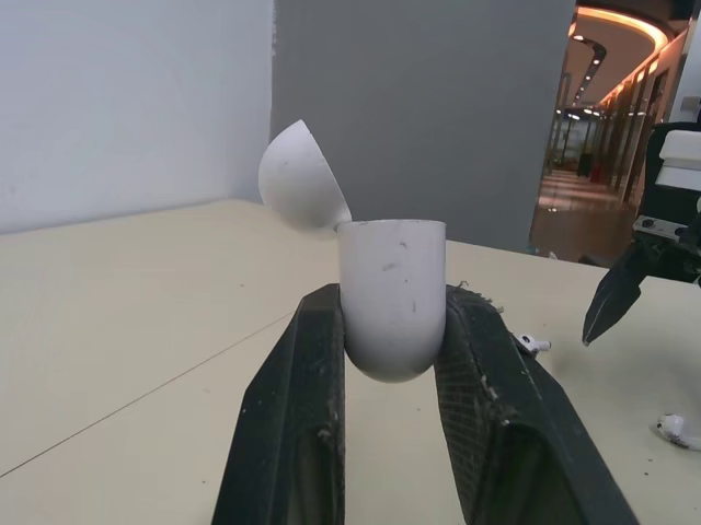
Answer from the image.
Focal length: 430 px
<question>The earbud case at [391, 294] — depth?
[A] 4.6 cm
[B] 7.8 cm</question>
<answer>B</answer>
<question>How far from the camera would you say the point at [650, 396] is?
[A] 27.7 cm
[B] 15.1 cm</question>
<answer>A</answer>
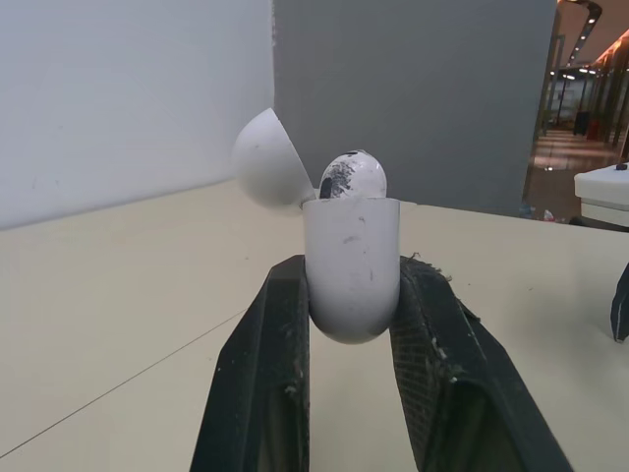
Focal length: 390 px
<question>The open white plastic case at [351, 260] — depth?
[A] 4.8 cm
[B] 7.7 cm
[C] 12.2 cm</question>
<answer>B</answer>
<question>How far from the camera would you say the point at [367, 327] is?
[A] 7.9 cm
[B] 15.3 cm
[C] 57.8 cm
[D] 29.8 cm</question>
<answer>A</answer>
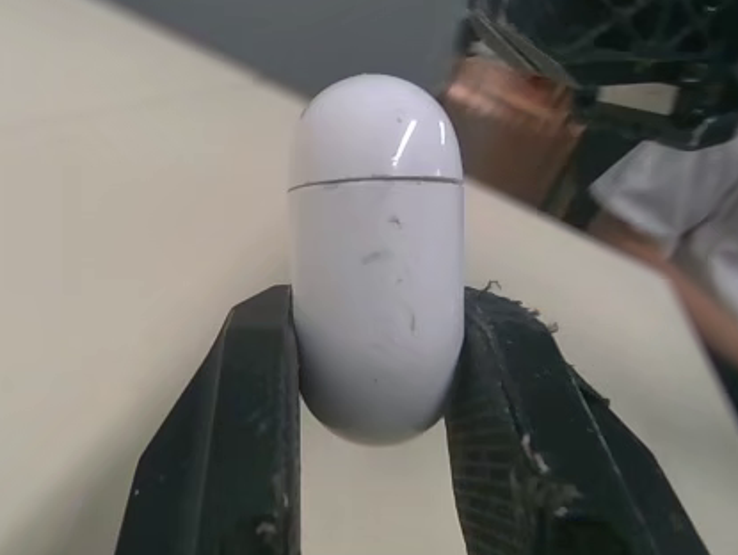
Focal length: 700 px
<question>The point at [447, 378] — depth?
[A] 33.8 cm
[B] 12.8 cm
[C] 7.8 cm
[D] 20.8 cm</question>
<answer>C</answer>
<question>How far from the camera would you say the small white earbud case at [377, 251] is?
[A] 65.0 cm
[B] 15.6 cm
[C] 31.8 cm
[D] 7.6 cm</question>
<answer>D</answer>
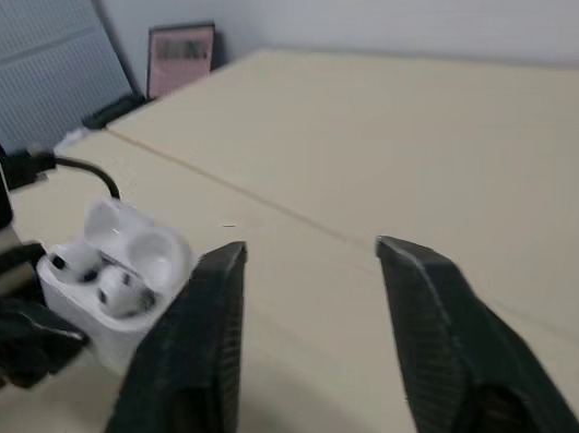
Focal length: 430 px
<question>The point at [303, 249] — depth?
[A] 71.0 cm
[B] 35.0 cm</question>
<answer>B</answer>
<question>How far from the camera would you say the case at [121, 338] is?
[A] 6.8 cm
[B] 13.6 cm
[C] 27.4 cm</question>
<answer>B</answer>
